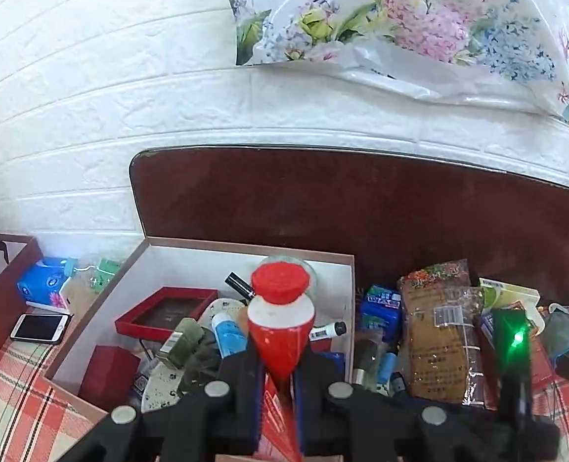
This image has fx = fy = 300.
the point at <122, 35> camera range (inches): 11.1
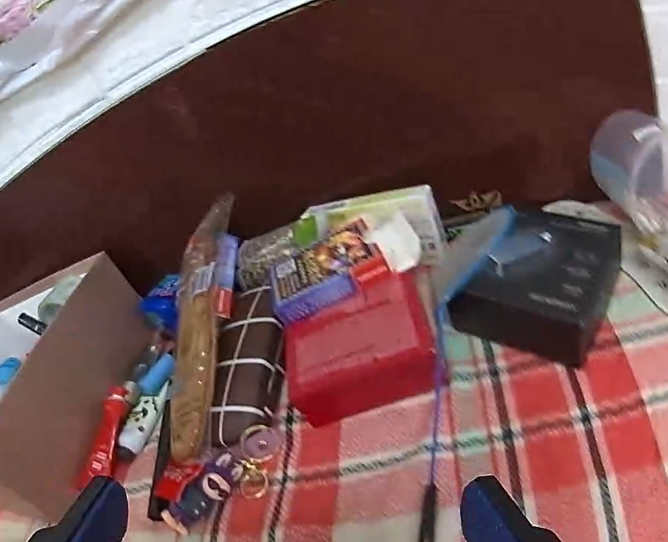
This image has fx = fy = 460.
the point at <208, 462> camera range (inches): 11.5
